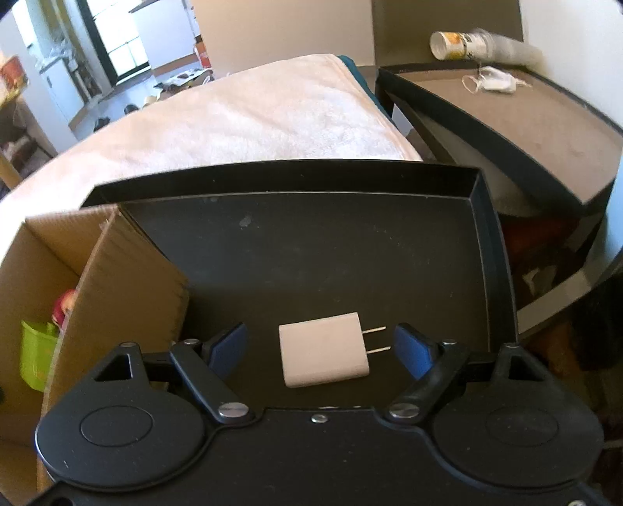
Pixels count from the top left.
### How much distance separates the camera from the point at column 161, row 278? Roughly is fine. Spell it out.
fifteen centimetres

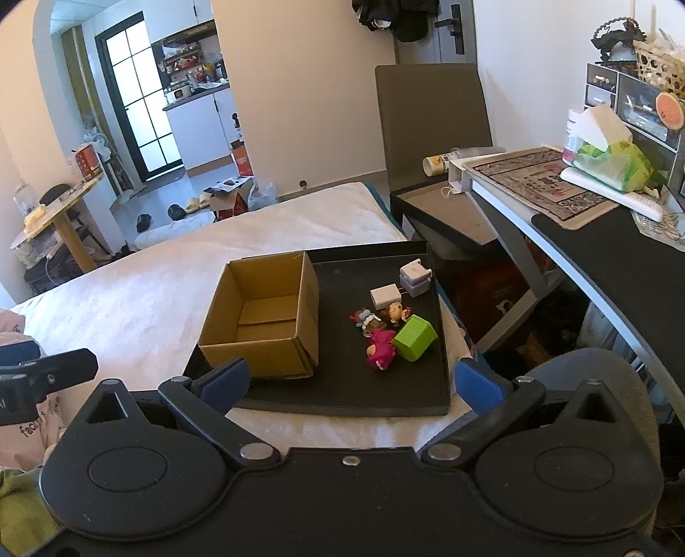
### How much distance separates the camera from the point at column 346, row 218? Roughly is fine. Spell it out.
seventy-four centimetres

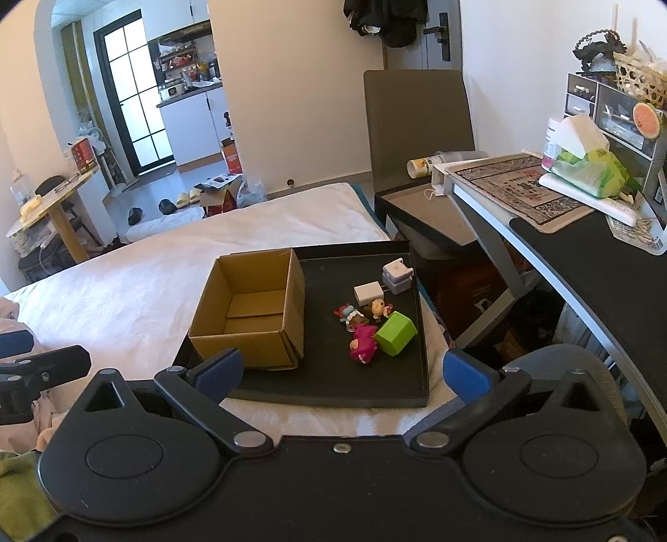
### How much distance separates the camera from the point at column 265, row 153? Roughly is fine. Spell it out.
one hundred sixty-one centimetres

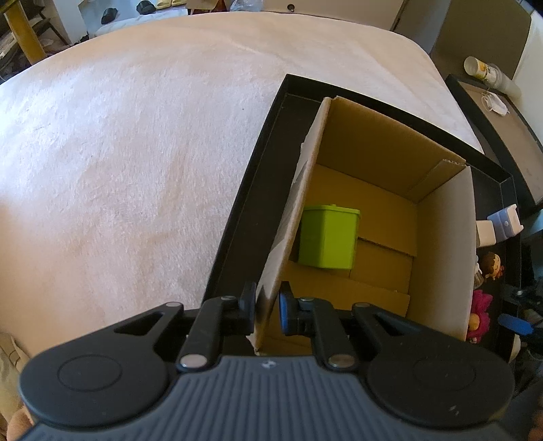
### How much distance separates the camera from the point at column 202, row 42? Roughly is fine. Spell it out.
thirty-three centimetres

